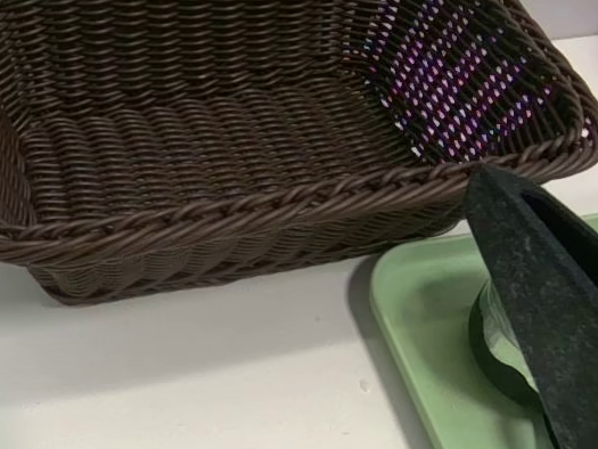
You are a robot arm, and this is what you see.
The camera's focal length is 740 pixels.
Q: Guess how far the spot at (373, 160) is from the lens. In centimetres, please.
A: 45.3 cm
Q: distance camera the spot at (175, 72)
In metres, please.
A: 0.448 m
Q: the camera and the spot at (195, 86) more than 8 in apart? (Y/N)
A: Y
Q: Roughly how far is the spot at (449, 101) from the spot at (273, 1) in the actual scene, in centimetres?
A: 11.6 cm
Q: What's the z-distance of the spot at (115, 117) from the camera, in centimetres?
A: 44.0 cm
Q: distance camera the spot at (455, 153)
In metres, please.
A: 0.441 m
